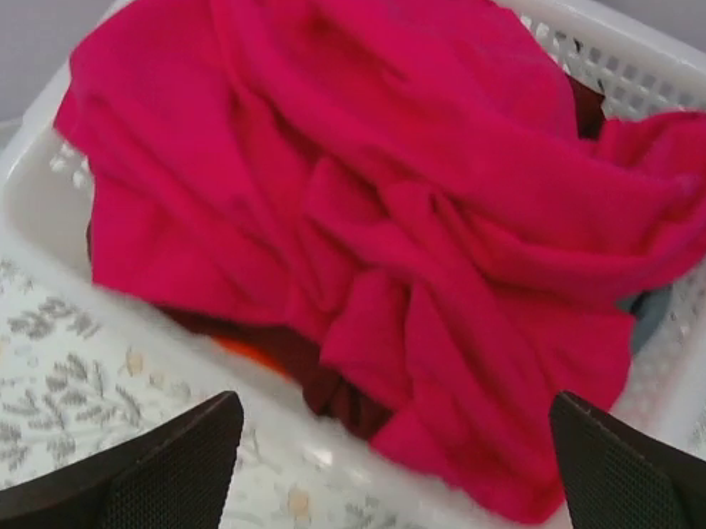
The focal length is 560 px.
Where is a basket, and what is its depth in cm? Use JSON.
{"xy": [36, 201], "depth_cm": 28.7}
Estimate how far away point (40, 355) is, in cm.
36.4
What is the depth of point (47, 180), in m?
0.29
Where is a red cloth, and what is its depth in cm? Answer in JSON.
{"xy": [350, 166], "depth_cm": 22.6}
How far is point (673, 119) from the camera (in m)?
0.27
